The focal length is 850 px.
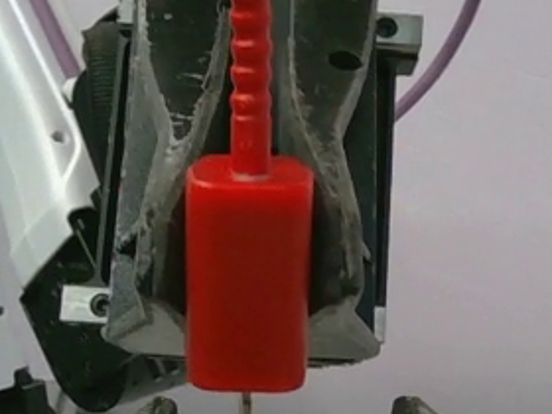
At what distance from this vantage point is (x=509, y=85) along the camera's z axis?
79.0 cm

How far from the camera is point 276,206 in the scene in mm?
116

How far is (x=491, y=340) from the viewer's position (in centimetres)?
84.9

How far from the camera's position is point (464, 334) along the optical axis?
2.766ft

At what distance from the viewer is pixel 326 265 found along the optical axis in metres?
0.127

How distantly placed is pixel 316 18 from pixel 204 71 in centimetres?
3.3

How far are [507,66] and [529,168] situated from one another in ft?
0.324

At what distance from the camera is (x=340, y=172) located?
142 mm

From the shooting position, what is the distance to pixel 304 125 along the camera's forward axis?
15.6cm

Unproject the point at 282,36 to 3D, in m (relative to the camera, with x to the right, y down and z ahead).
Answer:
(0.002, -0.038, 0.200)

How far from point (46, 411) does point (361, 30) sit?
0.356m

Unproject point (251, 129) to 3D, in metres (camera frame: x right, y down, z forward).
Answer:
(-0.003, -0.010, 0.119)

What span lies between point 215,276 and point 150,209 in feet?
0.065

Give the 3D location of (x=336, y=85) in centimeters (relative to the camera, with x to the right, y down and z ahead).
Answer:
(1.2, -2.4, 17.8)

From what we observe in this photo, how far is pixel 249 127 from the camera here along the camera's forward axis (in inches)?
4.68

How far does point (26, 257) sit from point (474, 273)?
569 mm

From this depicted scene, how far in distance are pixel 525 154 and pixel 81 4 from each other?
0.419 m

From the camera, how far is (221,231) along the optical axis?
11.6 cm
